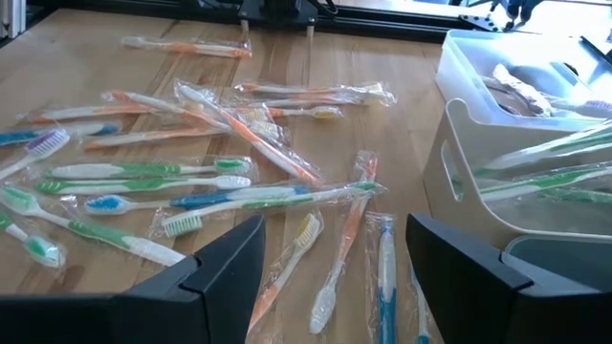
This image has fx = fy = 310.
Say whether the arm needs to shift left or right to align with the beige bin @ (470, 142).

It's right for the beige bin @ (470, 142).

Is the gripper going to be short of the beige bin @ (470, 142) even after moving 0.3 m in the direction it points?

No

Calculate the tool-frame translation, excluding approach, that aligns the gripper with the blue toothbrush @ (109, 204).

The gripper should go 0.18 m to the left and 0.06 m down.

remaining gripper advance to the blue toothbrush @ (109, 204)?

Around 0.13 m to go.

